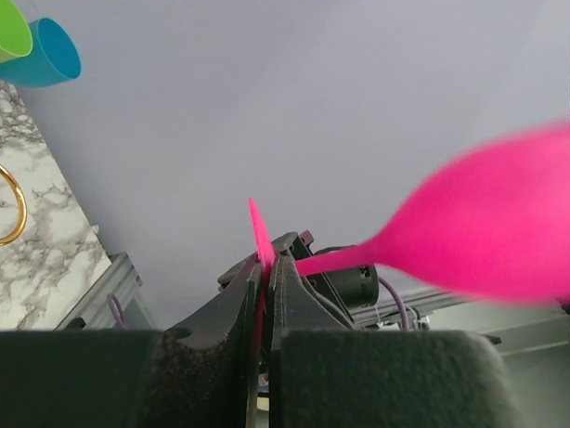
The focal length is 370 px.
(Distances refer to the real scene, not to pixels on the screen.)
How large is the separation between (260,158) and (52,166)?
1.255ft

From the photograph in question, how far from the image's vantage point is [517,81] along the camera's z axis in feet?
2.07

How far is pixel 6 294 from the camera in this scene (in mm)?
510

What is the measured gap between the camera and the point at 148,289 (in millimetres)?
841

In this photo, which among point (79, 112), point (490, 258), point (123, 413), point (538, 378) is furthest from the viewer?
point (538, 378)

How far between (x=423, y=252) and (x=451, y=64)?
1.914 ft

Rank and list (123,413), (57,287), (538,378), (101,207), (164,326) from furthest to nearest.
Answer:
(538,378)
(164,326)
(101,207)
(57,287)
(123,413)

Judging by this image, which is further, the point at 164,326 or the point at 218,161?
the point at 164,326

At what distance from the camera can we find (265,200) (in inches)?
29.18

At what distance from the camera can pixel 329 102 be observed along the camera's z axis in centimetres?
66.0

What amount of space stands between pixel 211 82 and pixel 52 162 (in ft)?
1.08

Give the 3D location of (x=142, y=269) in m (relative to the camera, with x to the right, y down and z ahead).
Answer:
(-0.322, 0.126, 0.820)

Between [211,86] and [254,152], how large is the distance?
142 millimetres

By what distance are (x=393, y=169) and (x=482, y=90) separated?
203 mm

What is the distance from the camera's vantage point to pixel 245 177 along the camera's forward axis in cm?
72.4

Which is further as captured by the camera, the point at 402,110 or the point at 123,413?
the point at 402,110

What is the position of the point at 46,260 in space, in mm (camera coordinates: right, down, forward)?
(-394, 77, 597)

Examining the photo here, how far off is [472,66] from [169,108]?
0.55 m

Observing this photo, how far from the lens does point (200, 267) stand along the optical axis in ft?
2.67

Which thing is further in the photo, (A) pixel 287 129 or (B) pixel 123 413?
(A) pixel 287 129

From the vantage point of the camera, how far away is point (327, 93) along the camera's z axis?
654mm

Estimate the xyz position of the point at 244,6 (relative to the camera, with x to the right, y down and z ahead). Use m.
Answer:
(-0.067, -0.345, 0.605)

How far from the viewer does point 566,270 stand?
0.487 ft
